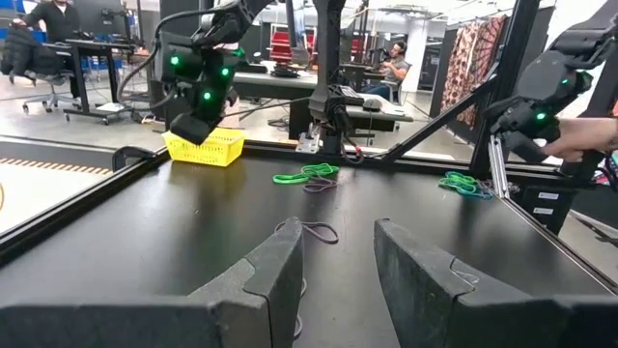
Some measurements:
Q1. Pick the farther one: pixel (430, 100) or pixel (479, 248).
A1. Pixel (430, 100)

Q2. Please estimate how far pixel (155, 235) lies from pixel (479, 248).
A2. 45.4 centimetres

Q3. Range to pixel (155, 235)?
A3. 41.6 centimetres

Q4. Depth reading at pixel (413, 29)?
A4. 387.2 centimetres

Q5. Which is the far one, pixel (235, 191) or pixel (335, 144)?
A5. Pixel (335, 144)

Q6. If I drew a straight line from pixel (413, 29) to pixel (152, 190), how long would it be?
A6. 412.2 centimetres

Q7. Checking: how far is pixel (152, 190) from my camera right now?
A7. 53.9 centimetres

